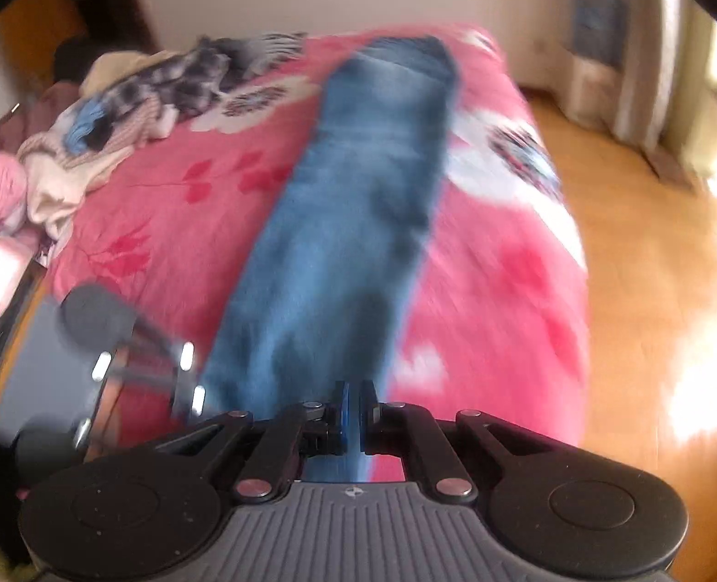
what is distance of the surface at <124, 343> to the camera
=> 17.3 centimeters.
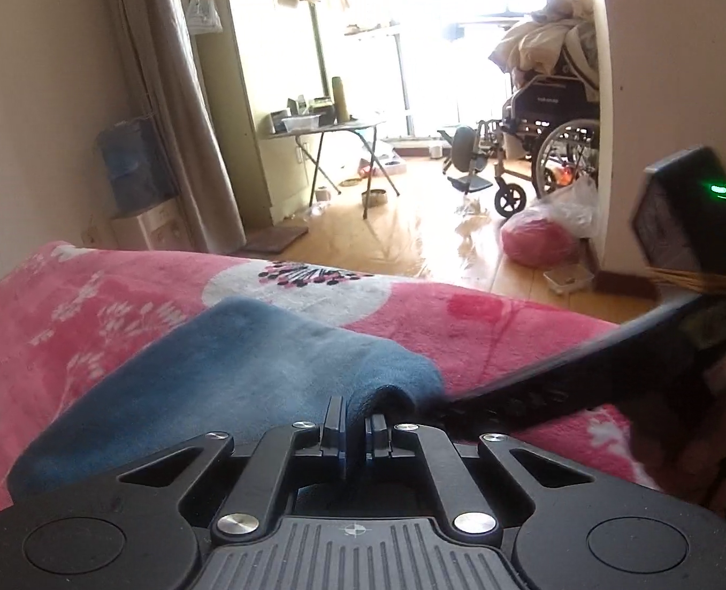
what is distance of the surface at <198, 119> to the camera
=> 141.4 centimeters.
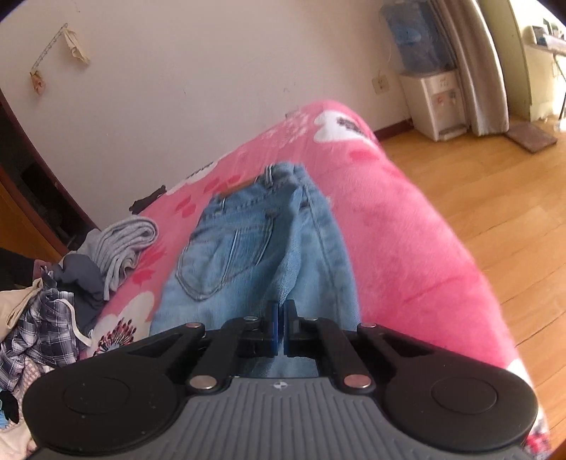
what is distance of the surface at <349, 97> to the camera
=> 123.8 centimeters.
